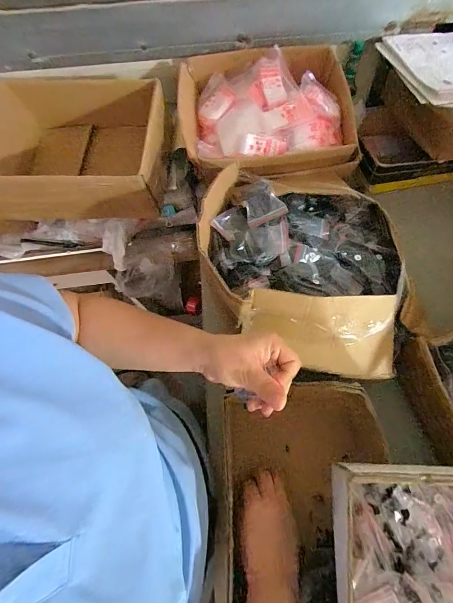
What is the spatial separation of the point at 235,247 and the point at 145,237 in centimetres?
35.9

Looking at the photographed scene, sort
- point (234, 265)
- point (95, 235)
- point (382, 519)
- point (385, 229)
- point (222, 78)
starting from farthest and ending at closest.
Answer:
1. point (95, 235)
2. point (222, 78)
3. point (385, 229)
4. point (234, 265)
5. point (382, 519)

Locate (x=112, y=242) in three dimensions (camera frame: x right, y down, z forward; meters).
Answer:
(-0.245, -0.143, 0.688)

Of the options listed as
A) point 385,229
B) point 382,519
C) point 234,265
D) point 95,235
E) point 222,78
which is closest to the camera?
point 382,519

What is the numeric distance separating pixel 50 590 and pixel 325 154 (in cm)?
62.7

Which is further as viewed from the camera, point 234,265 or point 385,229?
point 385,229

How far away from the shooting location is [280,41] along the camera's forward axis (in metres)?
0.546

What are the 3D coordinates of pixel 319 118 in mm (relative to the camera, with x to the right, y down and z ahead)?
(184, -364, 532)

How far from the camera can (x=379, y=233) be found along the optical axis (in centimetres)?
52.4

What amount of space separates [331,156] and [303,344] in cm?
37.0

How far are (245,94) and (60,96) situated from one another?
0.391 metres

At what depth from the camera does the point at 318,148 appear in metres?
0.533

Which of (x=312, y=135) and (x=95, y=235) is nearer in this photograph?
(x=312, y=135)

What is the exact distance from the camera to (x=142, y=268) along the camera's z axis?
0.778 m

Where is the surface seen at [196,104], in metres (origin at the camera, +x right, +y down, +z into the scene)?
(-0.064, -0.427, 0.599)

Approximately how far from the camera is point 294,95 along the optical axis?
539 mm

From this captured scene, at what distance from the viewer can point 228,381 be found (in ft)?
1.163

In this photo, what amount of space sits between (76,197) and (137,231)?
0.191 m

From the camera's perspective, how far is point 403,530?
365 millimetres

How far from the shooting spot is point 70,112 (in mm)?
643

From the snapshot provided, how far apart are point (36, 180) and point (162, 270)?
0.337m

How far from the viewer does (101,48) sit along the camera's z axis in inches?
23.11

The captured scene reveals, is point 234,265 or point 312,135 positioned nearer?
point 234,265
